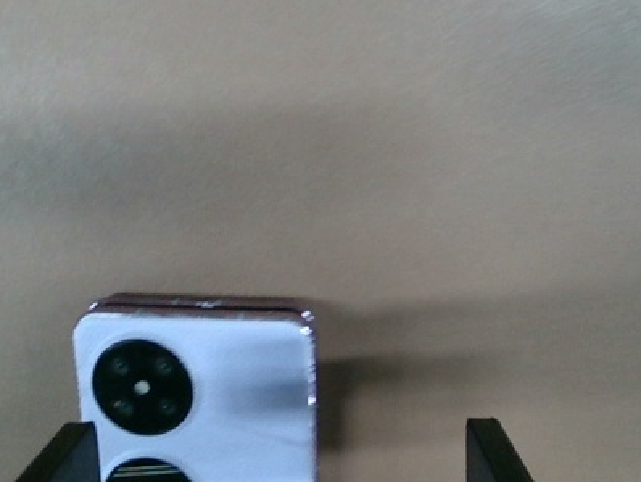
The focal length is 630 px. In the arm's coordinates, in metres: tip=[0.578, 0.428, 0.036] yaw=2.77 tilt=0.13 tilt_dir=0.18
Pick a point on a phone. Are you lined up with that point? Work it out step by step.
Phone: at (202, 437)
Going straight down, the gripper lands at: (295, 392)
Offset right in the picture ≈ -0.030 m
Offset up in the picture ≈ -0.017 m
Picture right, in the arm's axes = (cos(yaw), sin(yaw)) = (cos(2.77), sin(2.77)) = (-0.932, 0.363)
Picture up, in the arm's axes = (-sin(yaw), cos(yaw)) = (-0.363, -0.932)
Move = offset right × picture right + offset up × picture up = -0.030 × (-0.932, 0.363) + (-0.017) × (-0.363, -0.932) = (0.034, 0.005) m
Target = tip + move = (0.578, 0.428) + (0.034, 0.005) = (0.612, 0.433) m
Length of the move = √(0.034² + 0.005²) = 0.034 m
Lined up (within 0.02 m)? 0.034 ≥ 0.02, so no
